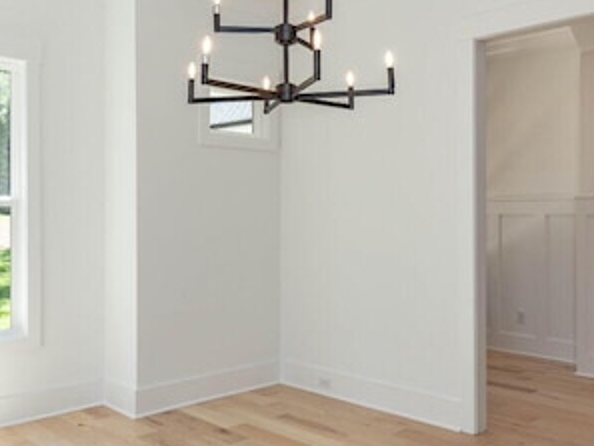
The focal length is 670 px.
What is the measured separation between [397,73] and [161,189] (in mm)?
1732

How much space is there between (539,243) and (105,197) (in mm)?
3781

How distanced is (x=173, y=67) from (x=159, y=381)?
81.8 inches

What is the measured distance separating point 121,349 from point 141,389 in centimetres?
31

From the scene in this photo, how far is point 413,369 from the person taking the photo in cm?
433

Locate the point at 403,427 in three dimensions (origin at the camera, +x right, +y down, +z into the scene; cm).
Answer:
(65, 124, 414)

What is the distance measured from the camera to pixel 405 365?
437 centimetres

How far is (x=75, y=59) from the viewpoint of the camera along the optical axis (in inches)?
174

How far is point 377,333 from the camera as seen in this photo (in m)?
4.53

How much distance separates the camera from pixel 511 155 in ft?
20.8

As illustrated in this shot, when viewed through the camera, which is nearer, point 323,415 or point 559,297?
point 323,415

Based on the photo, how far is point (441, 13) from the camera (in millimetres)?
4114

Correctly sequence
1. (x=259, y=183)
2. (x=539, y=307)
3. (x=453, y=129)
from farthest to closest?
1. (x=539, y=307)
2. (x=259, y=183)
3. (x=453, y=129)

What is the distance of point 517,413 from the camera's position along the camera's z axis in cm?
441

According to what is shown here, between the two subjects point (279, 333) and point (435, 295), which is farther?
point (279, 333)

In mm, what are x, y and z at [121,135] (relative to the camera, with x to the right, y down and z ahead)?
(-1163, -586, 4446)

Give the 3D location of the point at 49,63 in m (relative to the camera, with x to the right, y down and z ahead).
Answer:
(-1.59, -1.03, 4.30)

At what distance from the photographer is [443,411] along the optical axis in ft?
13.6

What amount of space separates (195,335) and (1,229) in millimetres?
1422

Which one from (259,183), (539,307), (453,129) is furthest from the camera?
(539,307)

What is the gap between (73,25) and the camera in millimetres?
4413

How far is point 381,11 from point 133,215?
2.12 m
